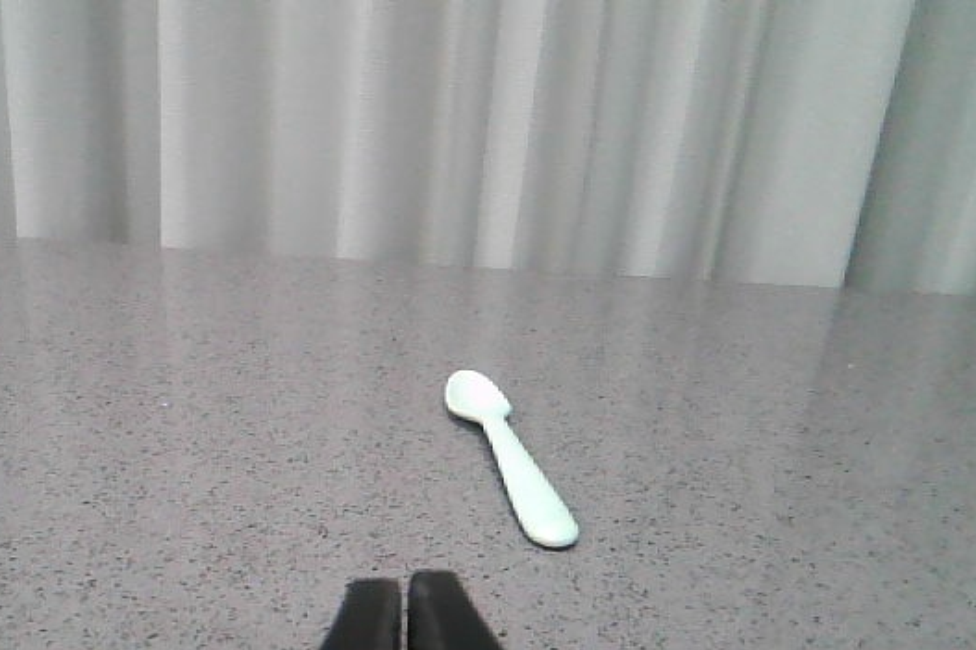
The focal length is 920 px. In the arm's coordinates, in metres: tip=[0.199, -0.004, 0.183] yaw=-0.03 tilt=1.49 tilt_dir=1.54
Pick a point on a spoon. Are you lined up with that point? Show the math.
Spoon: pixel (475, 397)
Where the gripper would land if lowered vertically: below the image
Offset right in the image: about 0.052 m
Offset up in the image: about 0.325 m
Image right, in the arm's axes = (cos(yaw), sin(yaw)) = (cos(-0.03), sin(-0.03)) = (1.000, -0.030)
Image up, in the arm's axes = (-sin(yaw), cos(yaw)) = (0.030, 1.000)
Move = offset right * image right + offset up * image up = 0.052 * (1.000, -0.030) + 0.325 * (0.030, 1.000) = (0.062, 0.323) m
New position = tip + move = (0.199, -0.004) + (0.062, 0.323) = (0.261, 0.319) m
Distance to move = sqrt(0.062^2 + 0.323^2) = 0.329 m
Lined up (within 0.02 m)? 0.329 >= 0.02, so no
